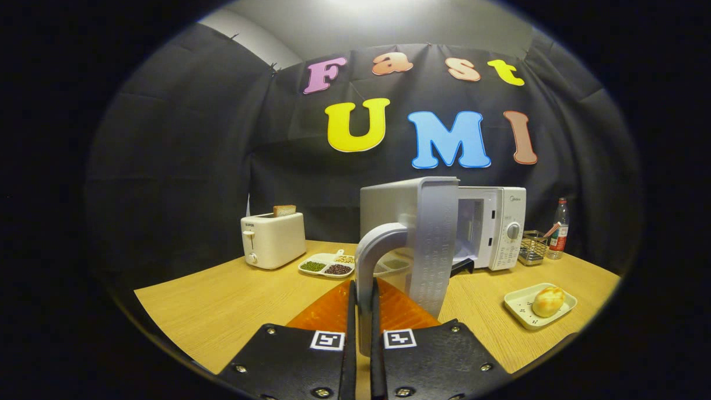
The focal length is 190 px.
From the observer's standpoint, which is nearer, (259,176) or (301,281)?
(301,281)

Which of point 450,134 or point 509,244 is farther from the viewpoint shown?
point 450,134

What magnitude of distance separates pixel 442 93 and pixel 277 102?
91.2cm

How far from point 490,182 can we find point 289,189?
0.902m

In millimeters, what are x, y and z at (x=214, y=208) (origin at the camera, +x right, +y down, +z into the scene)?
(-662, 39, 722)

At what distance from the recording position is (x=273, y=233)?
0.481 metres

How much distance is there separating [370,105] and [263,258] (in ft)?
2.759

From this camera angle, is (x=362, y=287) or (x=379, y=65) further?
(x=379, y=65)

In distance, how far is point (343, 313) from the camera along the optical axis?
0.282 feet

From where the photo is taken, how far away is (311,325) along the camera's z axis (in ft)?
0.239

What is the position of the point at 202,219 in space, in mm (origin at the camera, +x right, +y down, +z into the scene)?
(-692, 92, 651)

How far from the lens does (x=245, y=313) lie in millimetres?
246

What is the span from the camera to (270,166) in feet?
2.977

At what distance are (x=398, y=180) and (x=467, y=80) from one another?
0.732m

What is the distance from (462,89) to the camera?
0.670m

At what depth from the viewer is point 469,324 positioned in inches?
7.78

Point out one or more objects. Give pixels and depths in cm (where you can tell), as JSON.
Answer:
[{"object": "small white dish", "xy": [524, 312]}, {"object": "table", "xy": [230, 303], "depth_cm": 26.7}, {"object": "microwave", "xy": [498, 227], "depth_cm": 34.8}, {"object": "curved handle", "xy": [372, 251]}, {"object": "round bun", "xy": [547, 300]}]

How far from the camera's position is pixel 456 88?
0.679 m
